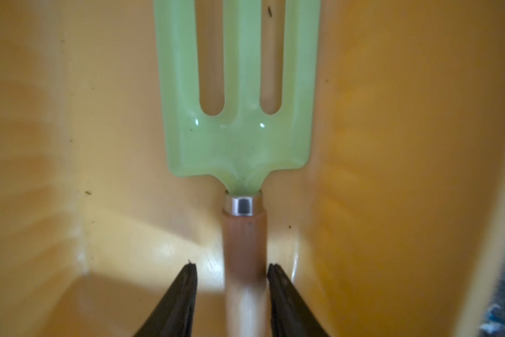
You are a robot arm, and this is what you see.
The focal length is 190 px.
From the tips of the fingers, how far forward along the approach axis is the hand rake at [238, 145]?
2.2 centimeters

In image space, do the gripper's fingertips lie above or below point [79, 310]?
above

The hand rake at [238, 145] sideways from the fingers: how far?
right: 0.3 centimeters

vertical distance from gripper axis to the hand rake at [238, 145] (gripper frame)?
up: 5.6 centimeters

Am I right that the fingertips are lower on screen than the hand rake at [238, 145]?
yes

